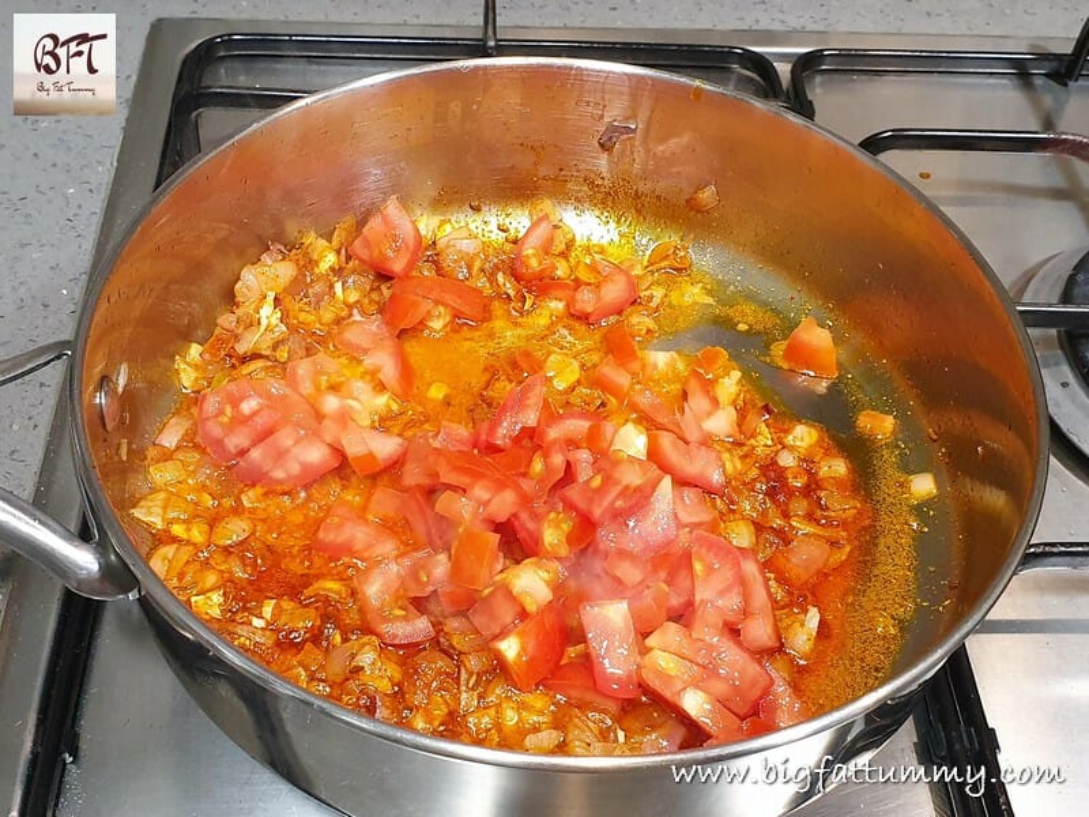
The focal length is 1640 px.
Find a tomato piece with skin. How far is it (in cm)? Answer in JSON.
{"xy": [719, 666], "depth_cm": 43.5}
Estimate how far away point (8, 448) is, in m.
0.489
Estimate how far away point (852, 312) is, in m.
0.548
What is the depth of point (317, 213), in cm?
54.4
